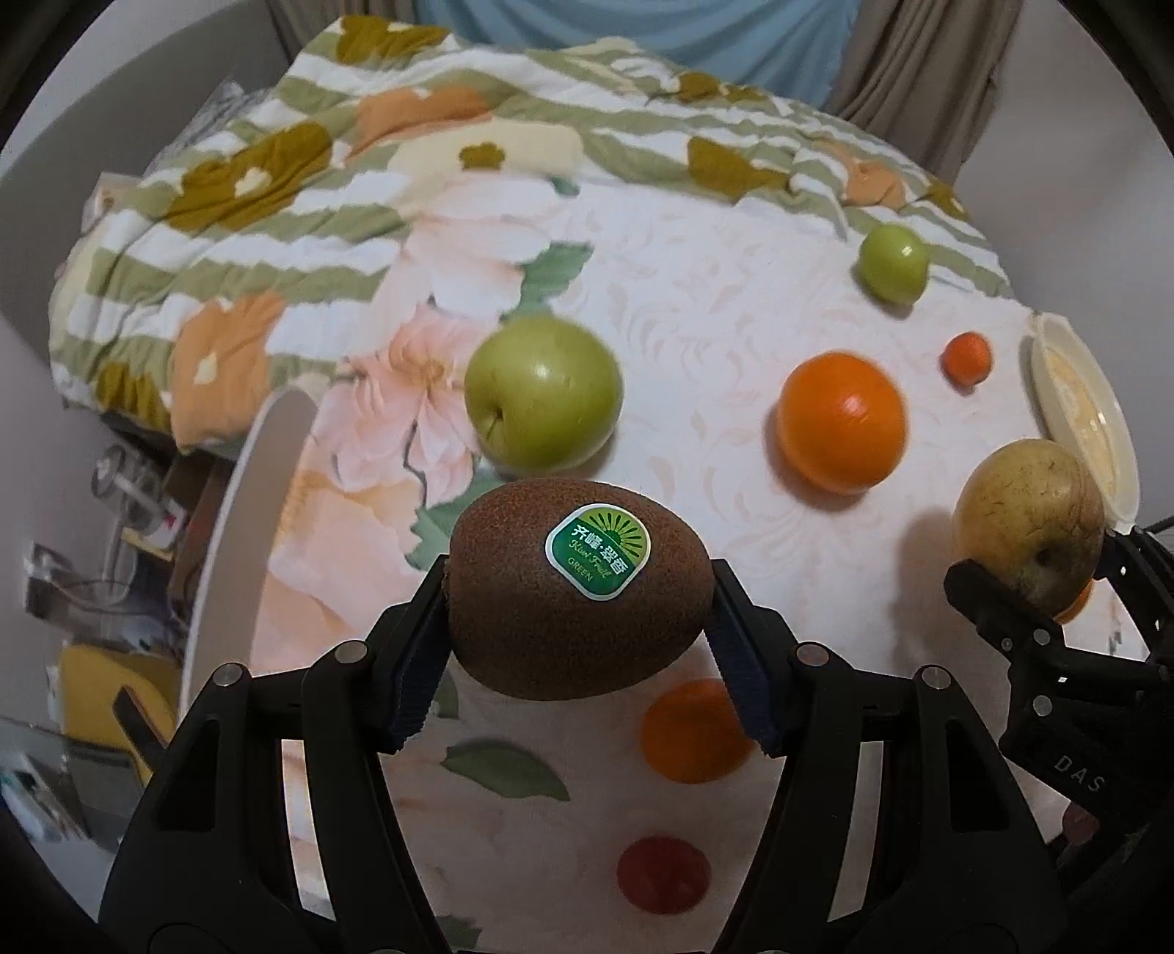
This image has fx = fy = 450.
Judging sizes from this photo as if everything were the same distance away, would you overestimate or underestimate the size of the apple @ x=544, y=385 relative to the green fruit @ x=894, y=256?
overestimate

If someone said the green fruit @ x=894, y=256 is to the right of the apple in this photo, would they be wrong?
no

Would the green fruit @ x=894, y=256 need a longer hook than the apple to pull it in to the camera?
yes

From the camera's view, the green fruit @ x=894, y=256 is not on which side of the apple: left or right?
left

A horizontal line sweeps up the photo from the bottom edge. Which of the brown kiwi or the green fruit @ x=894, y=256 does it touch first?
the brown kiwi

